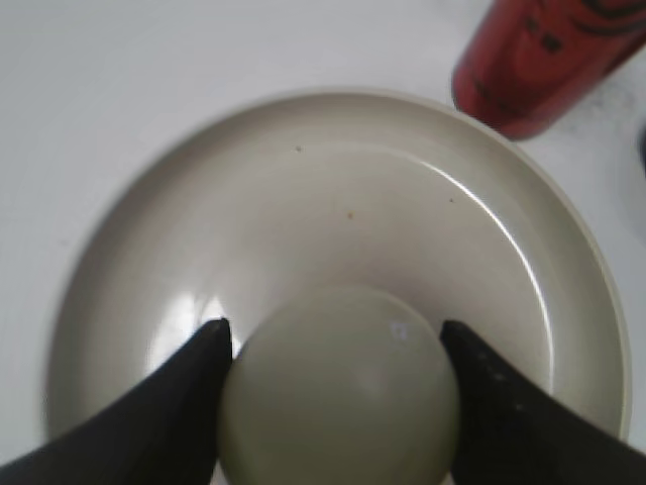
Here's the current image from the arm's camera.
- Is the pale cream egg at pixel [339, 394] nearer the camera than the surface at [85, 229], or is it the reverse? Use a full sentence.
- Between the pale cream egg at pixel [339, 394] and the surface at [85, 229], the one closer to the camera is the pale cream egg at pixel [339, 394].
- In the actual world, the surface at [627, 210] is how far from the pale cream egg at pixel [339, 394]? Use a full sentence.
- The distance separating the surface at [627, 210] and the pale cream egg at pixel [339, 394] is roughly 195 mm.
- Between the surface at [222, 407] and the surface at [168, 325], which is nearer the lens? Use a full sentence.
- Measured from the camera, the closer of the surface at [168, 325] and the surface at [222, 407] is the surface at [222, 407].
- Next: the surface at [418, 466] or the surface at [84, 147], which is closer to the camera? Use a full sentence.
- In the comparison between the surface at [418, 466] and the surface at [84, 147], the closer to the camera is the surface at [418, 466].
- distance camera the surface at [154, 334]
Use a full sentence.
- The image puts the surface at [154, 334] at a depth of 194 mm.
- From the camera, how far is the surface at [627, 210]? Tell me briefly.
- The surface at [627, 210] is at a depth of 226 mm.
